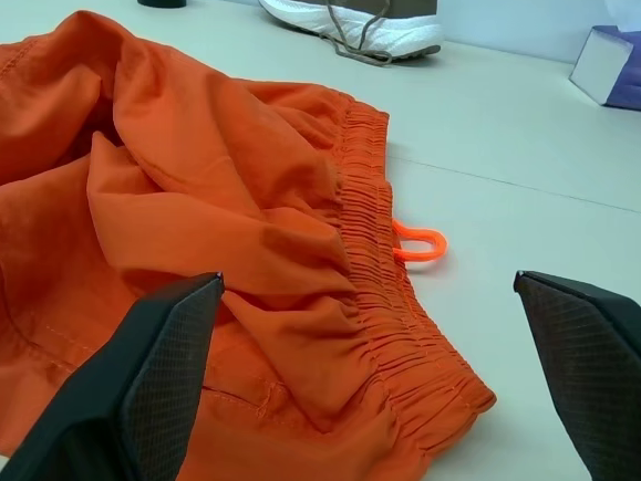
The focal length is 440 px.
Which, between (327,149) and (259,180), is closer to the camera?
(259,180)

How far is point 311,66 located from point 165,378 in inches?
16.43

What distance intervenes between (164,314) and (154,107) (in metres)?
0.128

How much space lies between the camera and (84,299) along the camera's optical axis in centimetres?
14.6

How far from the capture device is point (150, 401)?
0.065 m

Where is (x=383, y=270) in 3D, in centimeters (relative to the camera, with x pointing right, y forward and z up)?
(2.7, 18.9, -1.3)

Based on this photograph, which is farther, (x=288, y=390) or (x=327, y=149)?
(x=327, y=149)

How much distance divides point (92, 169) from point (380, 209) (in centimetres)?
13.0

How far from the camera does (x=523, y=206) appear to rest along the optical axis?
0.890 ft

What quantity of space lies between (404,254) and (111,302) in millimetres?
127

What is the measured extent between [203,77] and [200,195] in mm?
58

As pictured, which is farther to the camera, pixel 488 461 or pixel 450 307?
pixel 450 307

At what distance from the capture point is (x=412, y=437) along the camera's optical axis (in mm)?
129

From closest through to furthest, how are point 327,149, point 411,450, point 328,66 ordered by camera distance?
1. point 411,450
2. point 327,149
3. point 328,66

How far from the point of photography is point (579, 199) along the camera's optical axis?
28.8cm

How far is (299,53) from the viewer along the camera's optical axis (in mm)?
465

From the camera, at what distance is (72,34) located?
177 millimetres

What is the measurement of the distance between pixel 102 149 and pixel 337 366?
0.386 feet

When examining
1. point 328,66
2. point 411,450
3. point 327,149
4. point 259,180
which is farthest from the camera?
point 328,66

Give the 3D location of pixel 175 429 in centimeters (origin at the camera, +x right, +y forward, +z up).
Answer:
(-2.5, 7.4, -3.3)

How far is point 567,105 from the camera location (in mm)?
452

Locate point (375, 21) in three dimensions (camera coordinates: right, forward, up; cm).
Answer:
(6.0, 46.7, 23.8)

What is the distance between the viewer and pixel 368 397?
13.7cm
